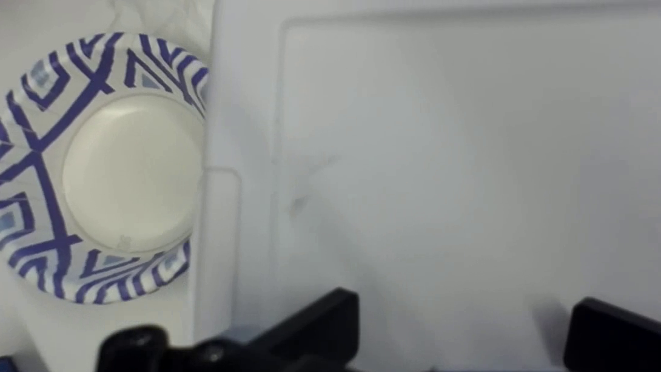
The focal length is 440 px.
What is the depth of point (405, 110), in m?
0.159
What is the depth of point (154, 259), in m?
0.248
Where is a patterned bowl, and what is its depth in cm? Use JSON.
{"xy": [75, 244], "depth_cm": 25.9}
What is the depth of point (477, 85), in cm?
15.7
